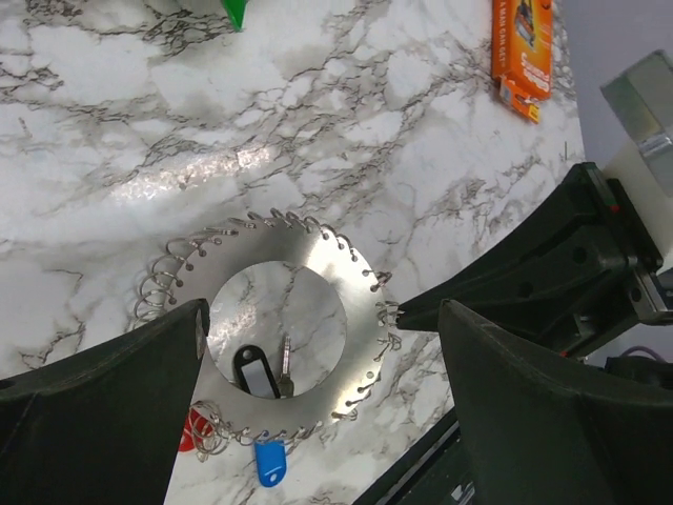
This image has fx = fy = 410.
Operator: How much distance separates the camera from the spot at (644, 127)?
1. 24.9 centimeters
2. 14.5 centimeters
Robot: 2. 14.5 centimeters
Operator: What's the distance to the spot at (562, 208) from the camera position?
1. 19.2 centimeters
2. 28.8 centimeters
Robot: 1. 19.2 centimeters
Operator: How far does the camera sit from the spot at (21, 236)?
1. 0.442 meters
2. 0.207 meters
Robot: 2. 0.207 meters
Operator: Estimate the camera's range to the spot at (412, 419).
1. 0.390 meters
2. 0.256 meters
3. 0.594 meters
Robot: 1. 0.390 meters
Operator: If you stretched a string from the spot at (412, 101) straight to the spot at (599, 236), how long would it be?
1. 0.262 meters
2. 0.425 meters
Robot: 1. 0.262 meters
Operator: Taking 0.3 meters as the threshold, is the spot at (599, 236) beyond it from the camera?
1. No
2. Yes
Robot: 1. No
